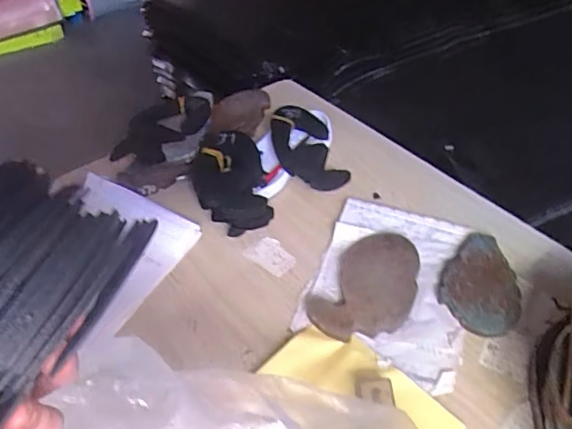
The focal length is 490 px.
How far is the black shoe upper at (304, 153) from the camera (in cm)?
81.7
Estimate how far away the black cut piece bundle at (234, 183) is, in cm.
73.9
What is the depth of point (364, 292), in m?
0.62
